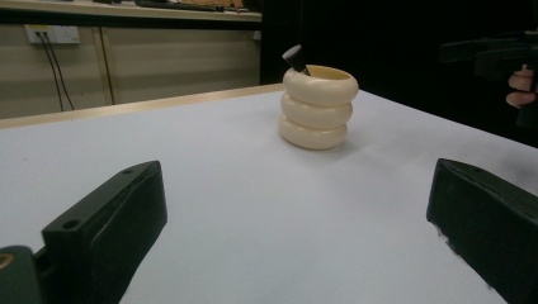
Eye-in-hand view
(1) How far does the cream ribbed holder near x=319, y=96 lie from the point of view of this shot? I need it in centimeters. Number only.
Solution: 34.0
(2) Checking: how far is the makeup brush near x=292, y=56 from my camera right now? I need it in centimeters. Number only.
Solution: 34.9
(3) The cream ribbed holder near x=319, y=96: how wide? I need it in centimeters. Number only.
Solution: 9.7
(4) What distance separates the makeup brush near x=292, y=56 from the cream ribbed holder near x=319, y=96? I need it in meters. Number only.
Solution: 0.063
